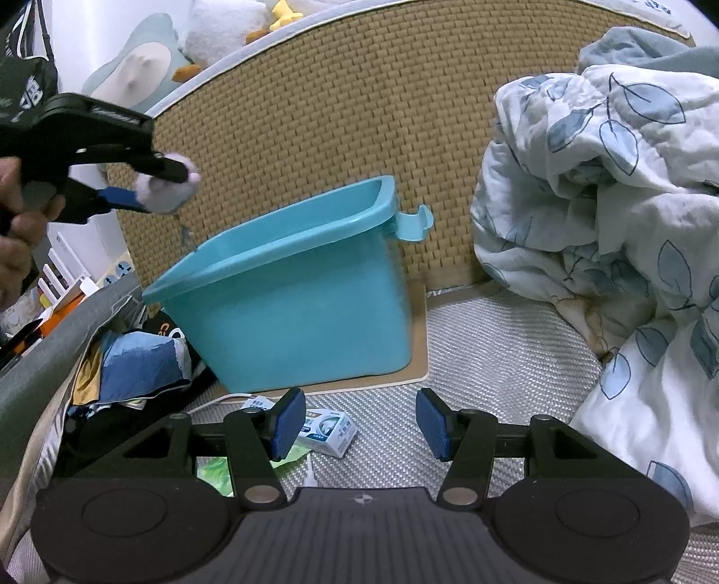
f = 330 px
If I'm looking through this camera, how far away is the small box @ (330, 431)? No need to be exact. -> Close to 23cm.
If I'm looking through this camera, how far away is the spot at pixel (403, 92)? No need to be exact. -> I'd estimate 37cm.
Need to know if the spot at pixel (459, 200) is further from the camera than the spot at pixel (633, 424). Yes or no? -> yes
